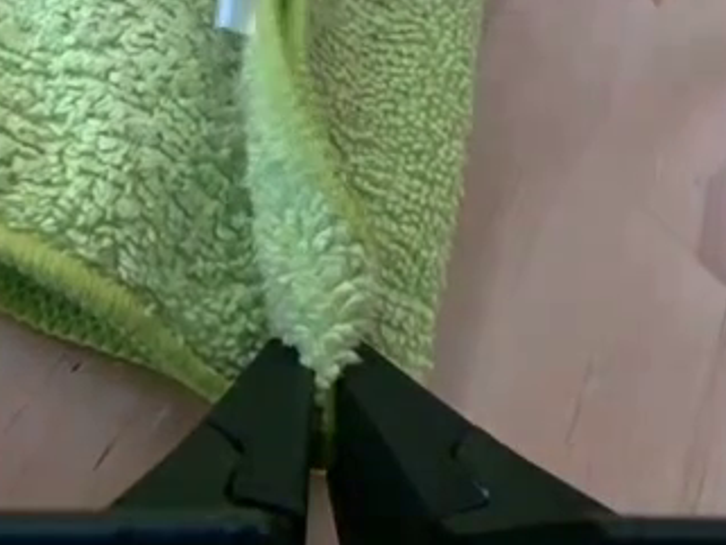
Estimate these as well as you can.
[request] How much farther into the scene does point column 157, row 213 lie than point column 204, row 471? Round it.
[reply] 4 cm
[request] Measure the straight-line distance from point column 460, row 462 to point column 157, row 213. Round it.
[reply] 6 cm
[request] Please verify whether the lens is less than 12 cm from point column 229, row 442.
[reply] yes
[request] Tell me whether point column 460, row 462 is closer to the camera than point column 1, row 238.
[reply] yes
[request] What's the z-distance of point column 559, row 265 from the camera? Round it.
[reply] 16 cm
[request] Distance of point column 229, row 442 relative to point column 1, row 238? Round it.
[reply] 5 cm
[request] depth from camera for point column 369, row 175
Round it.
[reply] 13 cm
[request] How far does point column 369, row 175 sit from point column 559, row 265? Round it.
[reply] 5 cm
